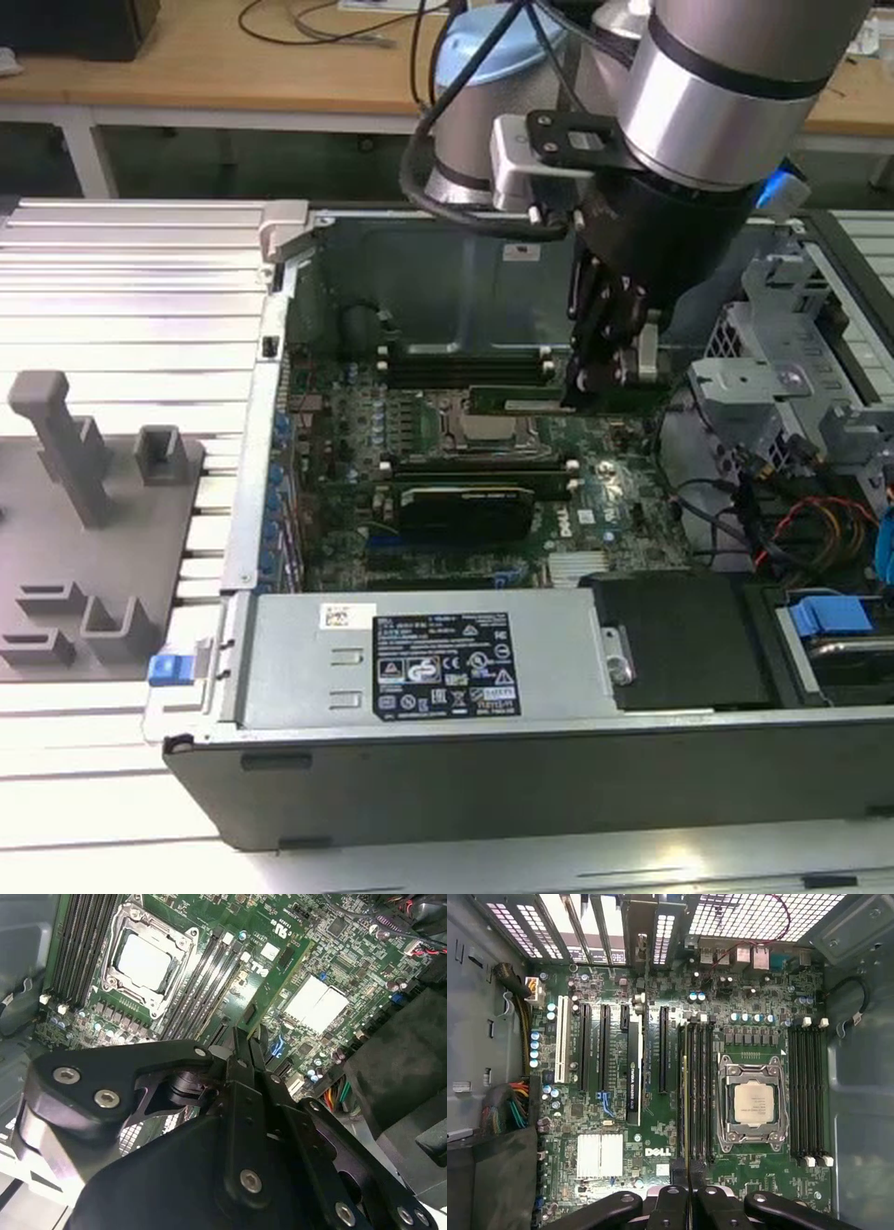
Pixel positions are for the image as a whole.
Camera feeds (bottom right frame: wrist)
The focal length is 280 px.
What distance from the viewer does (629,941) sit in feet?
0.779

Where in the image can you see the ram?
(686, 1105)

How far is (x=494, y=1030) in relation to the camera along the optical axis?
22.6 centimetres

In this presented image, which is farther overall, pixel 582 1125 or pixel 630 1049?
pixel 582 1125

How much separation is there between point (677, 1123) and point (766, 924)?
0.208 m

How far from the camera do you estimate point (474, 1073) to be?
0.199 meters

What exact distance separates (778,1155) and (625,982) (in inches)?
9.73

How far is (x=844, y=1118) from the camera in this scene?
287 mm

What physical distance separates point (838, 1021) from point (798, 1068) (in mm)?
65

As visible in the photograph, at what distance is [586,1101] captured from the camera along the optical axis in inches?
11.04

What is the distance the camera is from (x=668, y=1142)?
0.286 m

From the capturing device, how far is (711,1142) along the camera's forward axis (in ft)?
0.940

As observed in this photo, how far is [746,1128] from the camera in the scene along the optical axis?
0.947ft

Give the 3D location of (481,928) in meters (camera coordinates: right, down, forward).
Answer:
(-0.141, -0.102, 0.204)

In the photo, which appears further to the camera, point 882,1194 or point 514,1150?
point 882,1194

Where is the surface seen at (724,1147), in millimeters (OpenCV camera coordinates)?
(57, 86, 289)

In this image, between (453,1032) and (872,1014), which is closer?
(453,1032)

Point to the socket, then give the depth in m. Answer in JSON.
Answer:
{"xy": [753, 1105], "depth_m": 0.290}

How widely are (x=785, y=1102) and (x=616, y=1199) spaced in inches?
9.64
